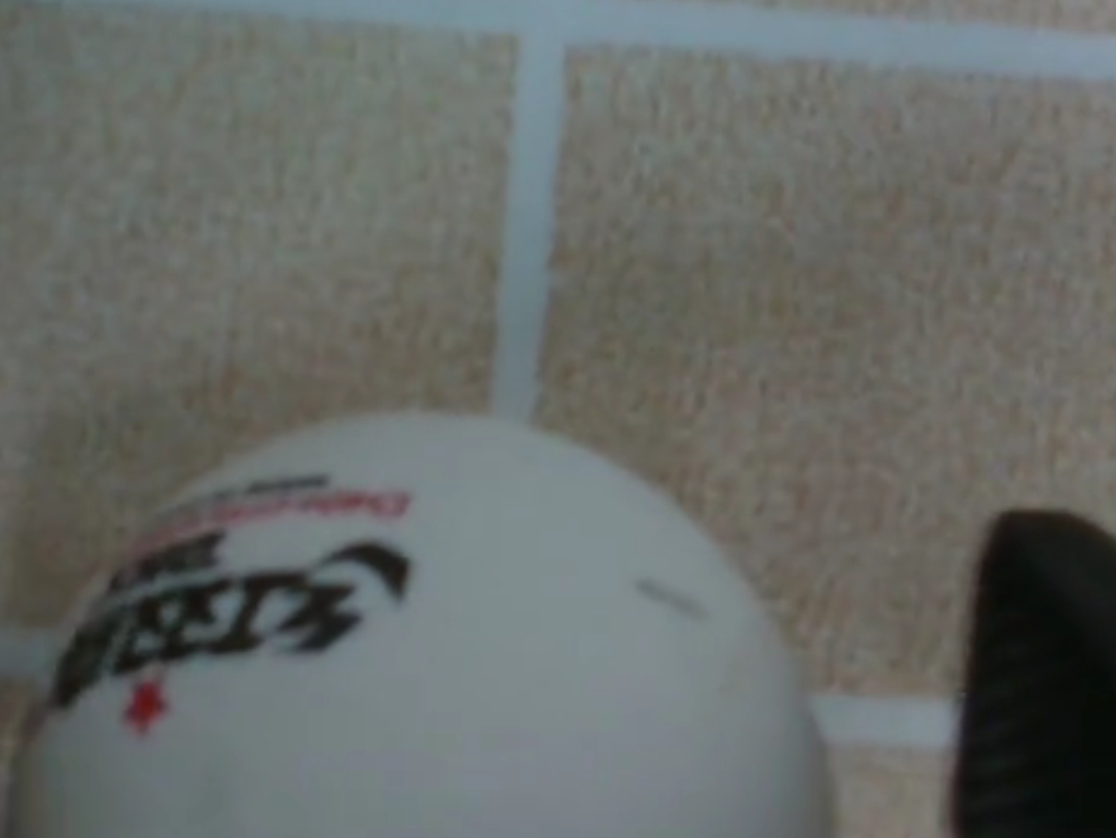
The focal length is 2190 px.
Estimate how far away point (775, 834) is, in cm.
8.9
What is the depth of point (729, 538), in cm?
12.2
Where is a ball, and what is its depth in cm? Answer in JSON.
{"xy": [415, 722], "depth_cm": 8.6}
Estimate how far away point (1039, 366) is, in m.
0.121
